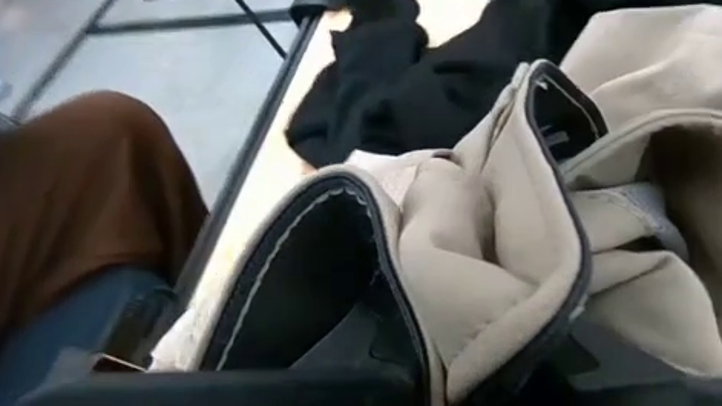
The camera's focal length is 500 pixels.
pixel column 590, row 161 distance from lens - 9.6 cm.
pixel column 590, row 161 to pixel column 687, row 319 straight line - 3.4 cm.
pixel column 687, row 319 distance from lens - 8.7 cm.
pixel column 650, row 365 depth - 5.8 cm.
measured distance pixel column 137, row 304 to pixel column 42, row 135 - 46.3 cm.
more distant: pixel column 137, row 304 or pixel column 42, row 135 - Pixel column 42, row 135.
